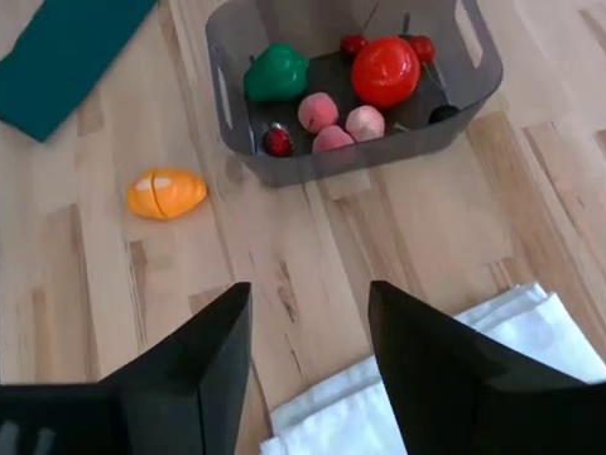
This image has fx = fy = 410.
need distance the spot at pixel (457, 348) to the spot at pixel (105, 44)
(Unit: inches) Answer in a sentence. Going straight from the spot at pixel (457, 348) to the spot at pixel (105, 44) covers 18.4 in.
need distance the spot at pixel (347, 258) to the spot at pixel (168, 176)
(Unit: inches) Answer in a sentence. Going straight from the spot at pixel (347, 258) to the spot at pixel (168, 176) covers 6.5 in.
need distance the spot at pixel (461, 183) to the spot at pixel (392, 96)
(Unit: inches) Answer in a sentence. Going straight from the spot at pixel (461, 183) to the spot at pixel (392, 96) covers 3.6 in.
